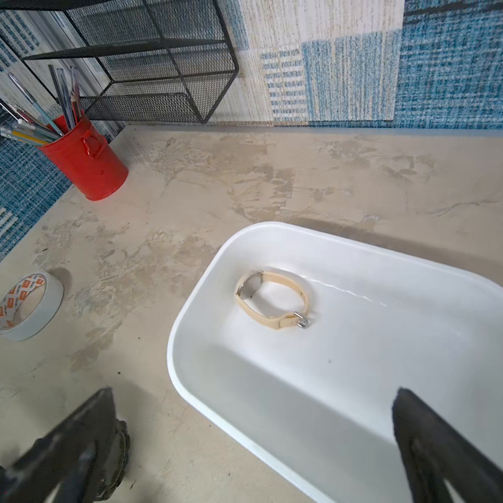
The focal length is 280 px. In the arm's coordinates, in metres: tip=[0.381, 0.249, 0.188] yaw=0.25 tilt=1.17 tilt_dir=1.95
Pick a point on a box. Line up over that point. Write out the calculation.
Box: pixel (205, 300)
Spot straight below the gripper: (318, 461)
Error right in the picture ≈ -0.086 m
Error up in the picture ≈ 0.116 m
Picture right, in the arm's axes = (cos(yaw), sin(yaw)) = (cos(0.25), sin(0.25)) = (0.969, 0.247)
Picture up, in the arm's axes = (-sin(yaw), cos(yaw)) = (-0.247, 0.969)
Move = error right × picture right + error up × picture up = -0.086 × (0.969, 0.247) + 0.116 × (-0.247, 0.969) = (-0.112, 0.091) m
Target = tip + move = (0.381, 0.249) + (-0.112, 0.091) = (0.269, 0.340) m
Length of the move = √((-0.112)² + 0.091²) = 0.144 m
Lined up already (within 0.02 m)? 0.144 ≥ 0.02, so no
